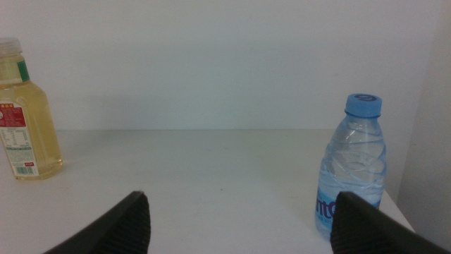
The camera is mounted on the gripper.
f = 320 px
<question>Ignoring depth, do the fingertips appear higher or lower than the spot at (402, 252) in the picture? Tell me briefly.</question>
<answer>In the picture, the fingertips appear higher than the spot at (402, 252).</answer>
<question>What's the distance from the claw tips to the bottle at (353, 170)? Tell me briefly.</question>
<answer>The separation between the fingertips and the bottle at (353, 170) measures 23.1 cm.</answer>
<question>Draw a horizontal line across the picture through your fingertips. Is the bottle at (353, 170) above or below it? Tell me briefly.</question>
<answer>In the picture, the bottle at (353, 170) is above the fingertips.</answer>
